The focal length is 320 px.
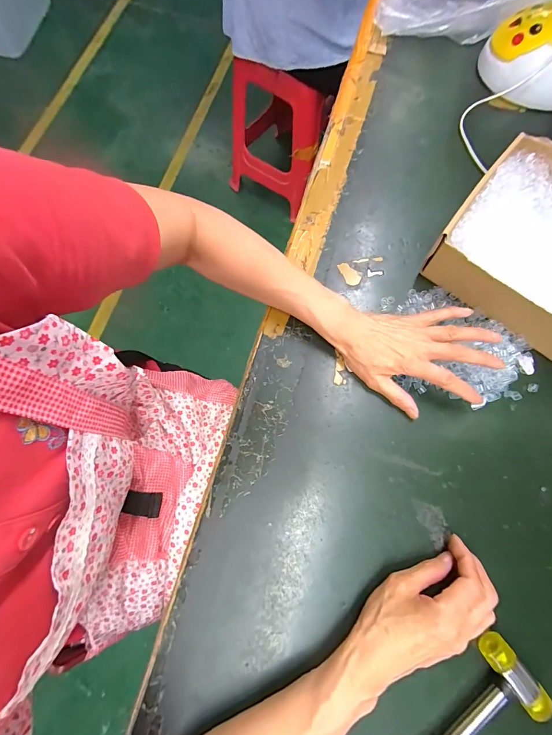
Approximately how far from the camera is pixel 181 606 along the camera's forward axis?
1.034 ft

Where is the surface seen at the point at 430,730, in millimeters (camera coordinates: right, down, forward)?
(138, 322, 279)

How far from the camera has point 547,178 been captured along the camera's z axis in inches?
15.08

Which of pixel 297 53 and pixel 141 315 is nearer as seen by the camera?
pixel 297 53

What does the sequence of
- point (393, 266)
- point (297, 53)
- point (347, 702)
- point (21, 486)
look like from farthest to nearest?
point (297, 53) → point (393, 266) → point (347, 702) → point (21, 486)

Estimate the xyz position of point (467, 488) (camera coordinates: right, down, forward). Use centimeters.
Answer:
(20.3, 12.9, 33.2)

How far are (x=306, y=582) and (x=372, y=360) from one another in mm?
232

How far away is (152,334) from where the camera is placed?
1142 mm

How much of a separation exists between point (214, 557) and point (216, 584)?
0.024m

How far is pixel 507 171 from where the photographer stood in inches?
14.48

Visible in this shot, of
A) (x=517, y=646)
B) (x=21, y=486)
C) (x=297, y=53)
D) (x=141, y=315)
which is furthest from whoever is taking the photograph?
(x=141, y=315)

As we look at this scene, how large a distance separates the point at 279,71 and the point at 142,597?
43.49 inches

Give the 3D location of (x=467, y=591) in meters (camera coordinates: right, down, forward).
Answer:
(0.162, 0.189, 0.263)

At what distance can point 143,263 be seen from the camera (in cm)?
26.4

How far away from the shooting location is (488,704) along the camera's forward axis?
0.887 ft

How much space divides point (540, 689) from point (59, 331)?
0.474m

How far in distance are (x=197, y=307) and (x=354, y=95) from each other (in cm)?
82.0

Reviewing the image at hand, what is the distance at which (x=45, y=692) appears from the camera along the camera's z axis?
2.796ft

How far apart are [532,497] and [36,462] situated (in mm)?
442

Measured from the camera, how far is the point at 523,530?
0.319 meters

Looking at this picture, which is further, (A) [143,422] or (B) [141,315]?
(B) [141,315]

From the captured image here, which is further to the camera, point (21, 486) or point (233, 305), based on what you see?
point (233, 305)

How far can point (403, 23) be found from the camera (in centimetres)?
50.1
